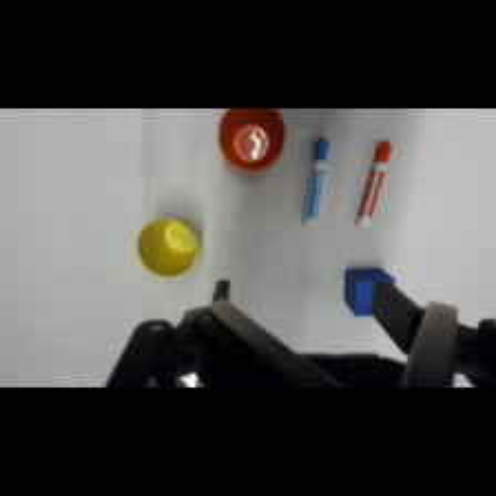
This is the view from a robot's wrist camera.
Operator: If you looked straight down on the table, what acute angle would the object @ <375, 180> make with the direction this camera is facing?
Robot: Around 7 degrees
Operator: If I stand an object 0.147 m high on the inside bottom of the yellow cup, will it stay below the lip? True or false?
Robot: False
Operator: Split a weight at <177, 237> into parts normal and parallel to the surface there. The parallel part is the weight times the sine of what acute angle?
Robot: Around 1 degree
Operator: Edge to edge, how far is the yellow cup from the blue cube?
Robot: Around 0.222 m
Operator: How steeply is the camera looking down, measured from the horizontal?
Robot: Around 76 degrees
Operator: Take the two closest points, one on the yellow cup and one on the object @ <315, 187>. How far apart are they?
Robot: Around 0.154 m
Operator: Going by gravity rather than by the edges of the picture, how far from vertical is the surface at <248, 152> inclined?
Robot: Around 88 degrees
